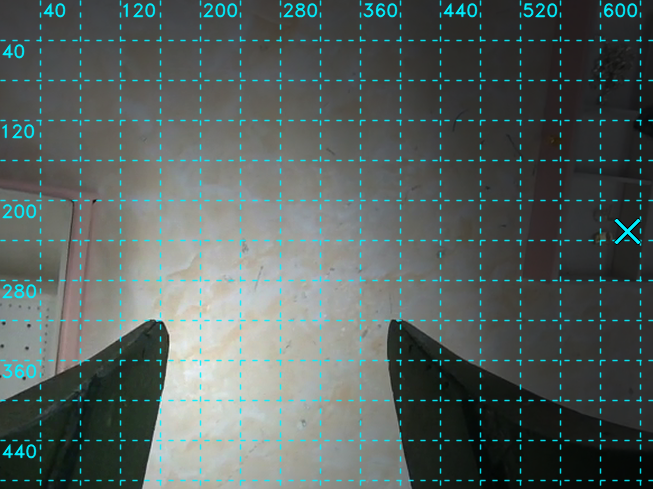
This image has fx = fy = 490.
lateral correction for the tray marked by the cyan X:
Right
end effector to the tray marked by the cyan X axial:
7.9 in
